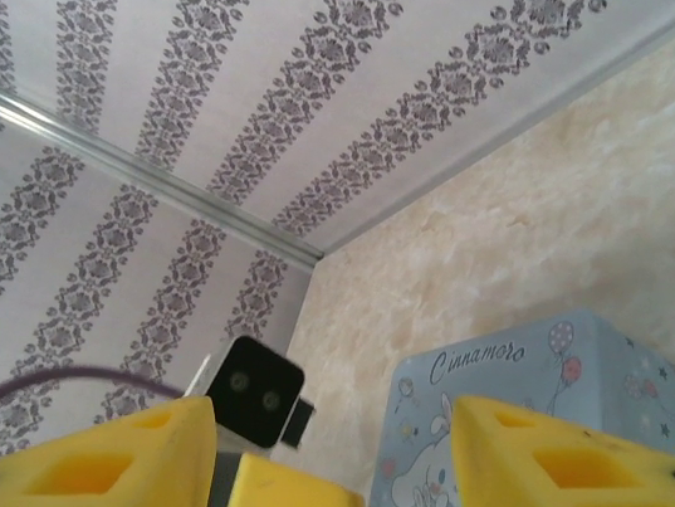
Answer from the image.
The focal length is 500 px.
1. What left-right shift would put the TCP in line with the light-blue cartoon-printed tin box at <570, 366>? Round it.
Right by 12 centimeters.
2. Would the gripper still be short of the light-blue cartoon-printed tin box at <570, 366> after advancing 8.7 centimeters in the direction it points?
Yes.
